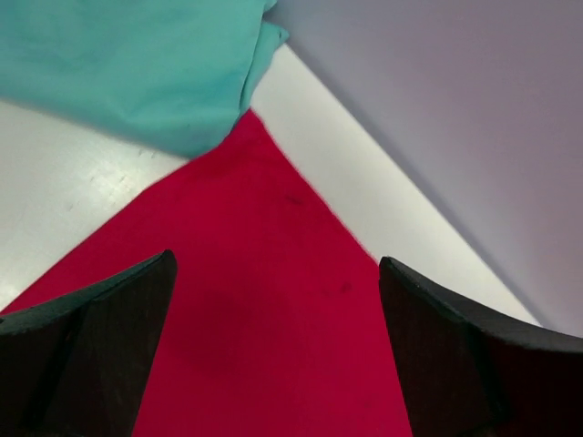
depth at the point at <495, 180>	37 centimeters
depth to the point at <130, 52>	31 centimeters
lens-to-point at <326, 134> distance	42 centimeters
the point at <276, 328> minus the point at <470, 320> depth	31 centimeters
